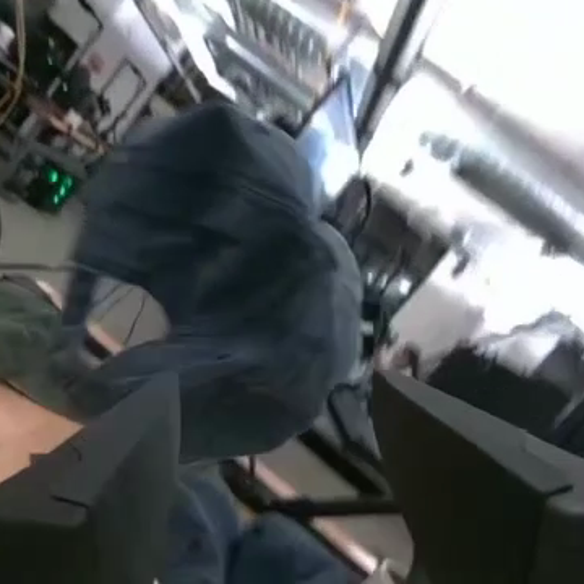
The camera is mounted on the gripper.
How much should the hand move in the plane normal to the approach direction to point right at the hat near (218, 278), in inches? Go 0.5 in left and 0.8 in down.
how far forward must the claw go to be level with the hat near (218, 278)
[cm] 14.3 cm from the fingertips.
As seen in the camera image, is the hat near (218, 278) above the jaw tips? Yes.
